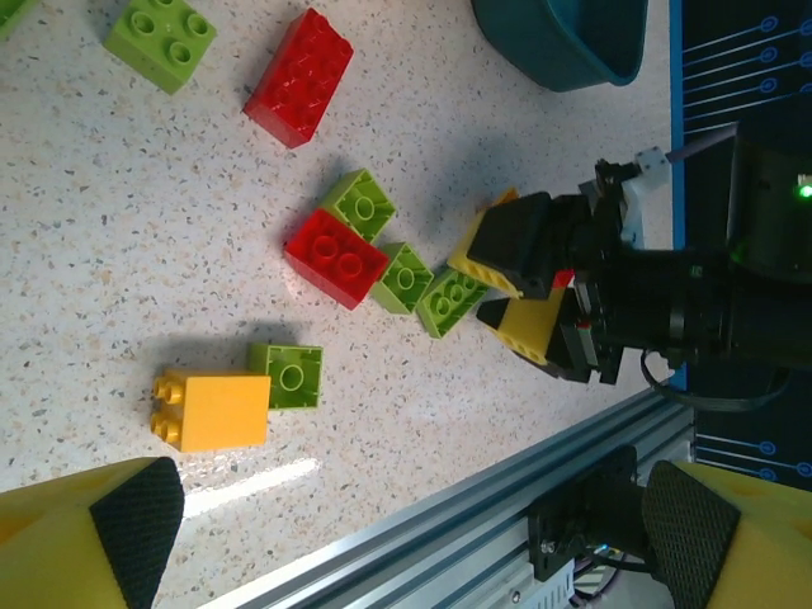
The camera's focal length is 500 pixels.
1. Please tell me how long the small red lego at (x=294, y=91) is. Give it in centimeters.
6.5cm
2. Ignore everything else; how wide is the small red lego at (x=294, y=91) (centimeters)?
3.3cm
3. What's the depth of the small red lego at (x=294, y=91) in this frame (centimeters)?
24.7cm
